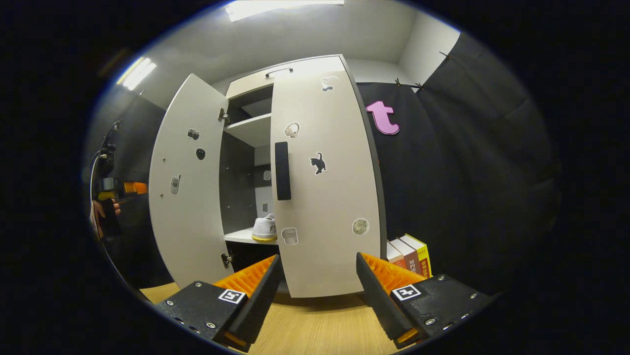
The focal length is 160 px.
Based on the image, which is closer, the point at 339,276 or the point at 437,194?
the point at 339,276

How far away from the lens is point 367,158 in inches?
15.37

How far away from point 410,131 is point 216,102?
41.11 inches

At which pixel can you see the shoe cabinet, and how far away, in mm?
(304, 73), 499 mm

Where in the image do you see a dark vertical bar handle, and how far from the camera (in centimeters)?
(283, 170), 38.2 centimeters

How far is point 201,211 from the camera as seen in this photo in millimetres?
369

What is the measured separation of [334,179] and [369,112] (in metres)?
0.754

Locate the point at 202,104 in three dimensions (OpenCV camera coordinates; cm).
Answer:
(-38.8, -28.9, 38.2)

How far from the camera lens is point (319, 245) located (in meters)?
0.376

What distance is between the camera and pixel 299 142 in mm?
430

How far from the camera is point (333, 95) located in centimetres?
44.4

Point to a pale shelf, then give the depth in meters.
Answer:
[247,128], 0.568 meters

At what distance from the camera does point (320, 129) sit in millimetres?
428

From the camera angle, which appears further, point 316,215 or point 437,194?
point 437,194

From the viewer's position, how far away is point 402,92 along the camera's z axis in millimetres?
903

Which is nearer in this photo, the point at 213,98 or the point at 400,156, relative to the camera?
the point at 213,98

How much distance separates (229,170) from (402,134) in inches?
37.39

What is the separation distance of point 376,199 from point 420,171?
595 millimetres

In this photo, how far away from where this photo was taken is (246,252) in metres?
0.538

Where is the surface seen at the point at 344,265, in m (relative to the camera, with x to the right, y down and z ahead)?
(0.078, 0.265, 0.355)

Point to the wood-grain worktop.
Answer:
(315, 326)
